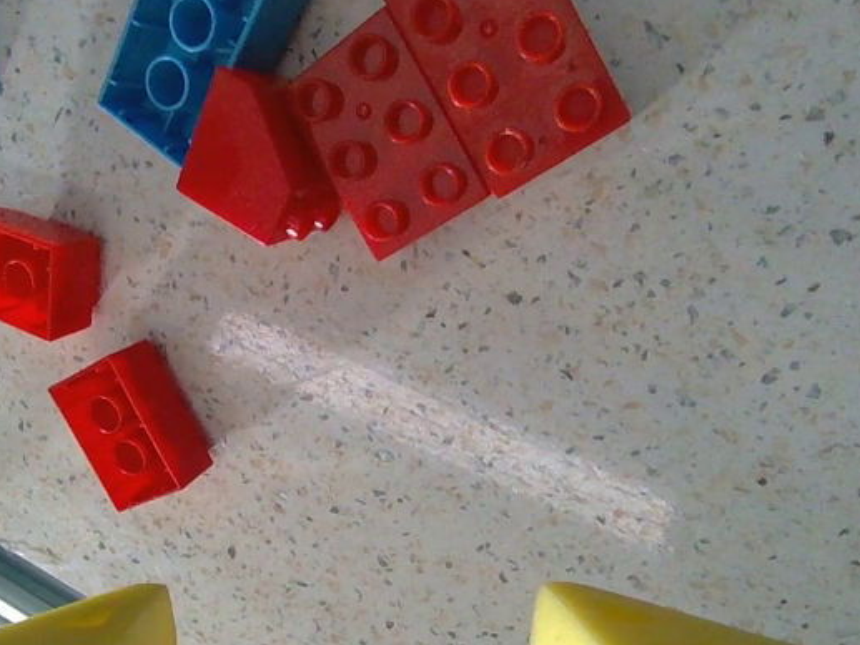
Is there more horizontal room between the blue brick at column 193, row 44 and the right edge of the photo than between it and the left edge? yes
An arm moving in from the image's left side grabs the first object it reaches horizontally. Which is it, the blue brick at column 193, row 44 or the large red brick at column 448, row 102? the blue brick
